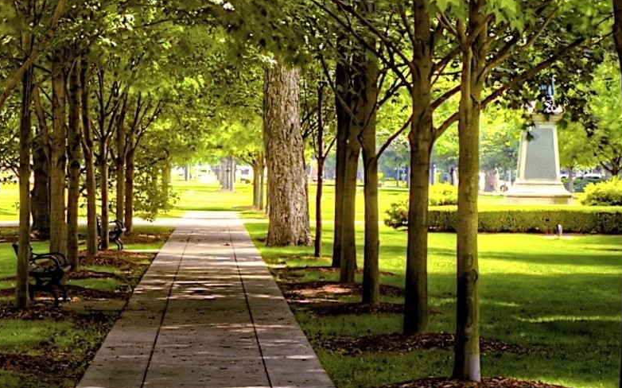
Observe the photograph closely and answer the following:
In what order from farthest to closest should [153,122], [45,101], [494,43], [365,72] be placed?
[153,122], [45,101], [365,72], [494,43]

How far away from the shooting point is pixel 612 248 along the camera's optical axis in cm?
4259

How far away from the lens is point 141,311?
804 inches

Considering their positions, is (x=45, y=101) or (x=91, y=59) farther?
(x=45, y=101)

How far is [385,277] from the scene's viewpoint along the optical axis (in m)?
27.8

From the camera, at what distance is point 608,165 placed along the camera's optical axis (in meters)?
71.3

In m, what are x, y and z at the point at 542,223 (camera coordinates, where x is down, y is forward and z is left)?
(0.99, 52.06, -7.77)

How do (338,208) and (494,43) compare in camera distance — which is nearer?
(494,43)

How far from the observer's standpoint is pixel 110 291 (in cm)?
2358

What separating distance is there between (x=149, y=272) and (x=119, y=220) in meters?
10.4

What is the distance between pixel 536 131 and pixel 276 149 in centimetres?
2653

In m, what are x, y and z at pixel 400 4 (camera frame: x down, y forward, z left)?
(-1.95, 15.79, -0.91)

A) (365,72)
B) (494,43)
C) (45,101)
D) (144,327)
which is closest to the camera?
(494,43)

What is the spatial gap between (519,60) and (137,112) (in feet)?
69.8

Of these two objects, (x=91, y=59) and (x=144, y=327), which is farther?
(x=91, y=59)

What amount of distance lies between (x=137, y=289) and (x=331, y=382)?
1085 cm

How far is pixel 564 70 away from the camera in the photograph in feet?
54.8

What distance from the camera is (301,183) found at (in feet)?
123

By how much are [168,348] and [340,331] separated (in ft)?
9.08

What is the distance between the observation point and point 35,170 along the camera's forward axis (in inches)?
1516

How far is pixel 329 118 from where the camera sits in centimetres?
3892

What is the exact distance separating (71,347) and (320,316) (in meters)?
4.55

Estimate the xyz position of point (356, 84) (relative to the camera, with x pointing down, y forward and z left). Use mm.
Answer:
(-1720, 24067, -712)
